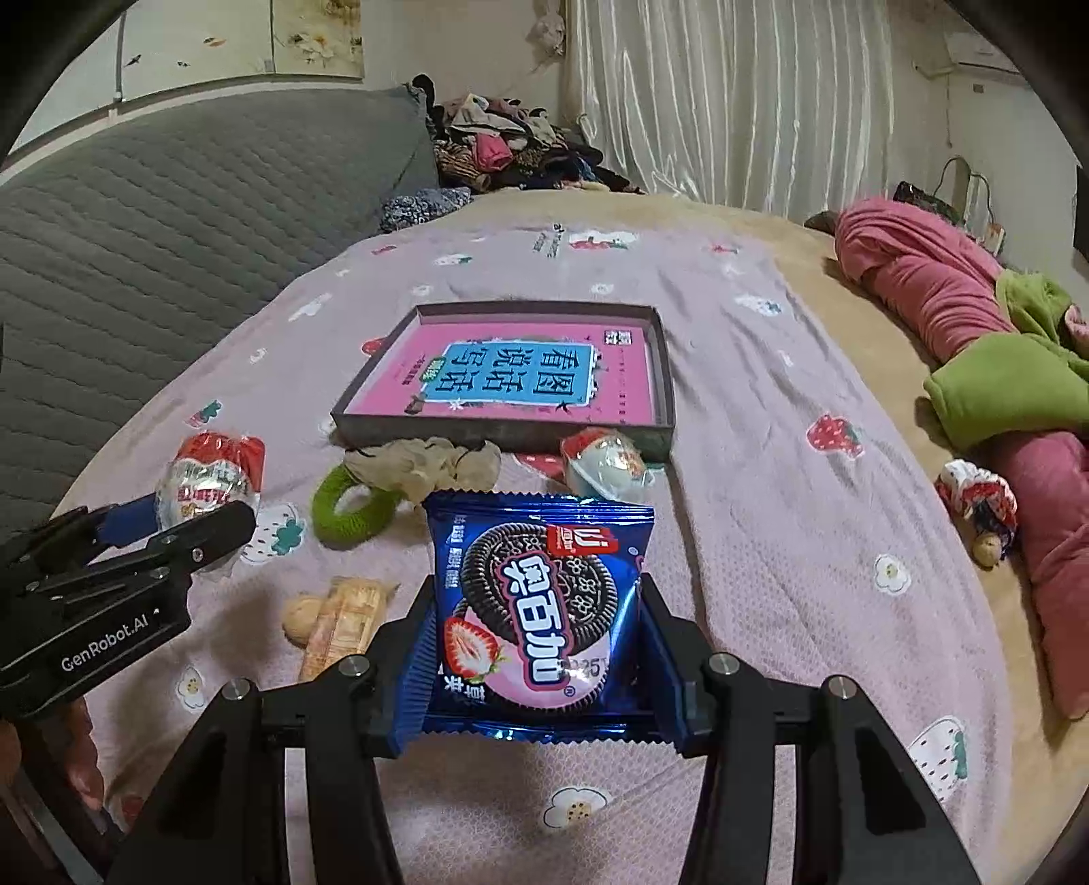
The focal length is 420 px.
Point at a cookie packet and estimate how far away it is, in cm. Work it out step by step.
Pixel: (535, 576)
Endpoints: (436, 616), (639, 616)
Apparent size = 639 - 436 = 203 px
Actual size: about 5.0 cm
Depth = focal length * actual size / apparent size = 420 * 5.0 / 203 = 10.3 cm
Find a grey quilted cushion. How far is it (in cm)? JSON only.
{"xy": [221, 241], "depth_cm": 57.0}
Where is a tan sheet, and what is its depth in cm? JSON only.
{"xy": [890, 361], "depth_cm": 44.7}
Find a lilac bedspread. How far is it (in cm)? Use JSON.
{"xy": [803, 533], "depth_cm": 25.4}
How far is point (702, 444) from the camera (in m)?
0.329
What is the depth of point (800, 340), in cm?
45.6
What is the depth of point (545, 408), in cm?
37.7
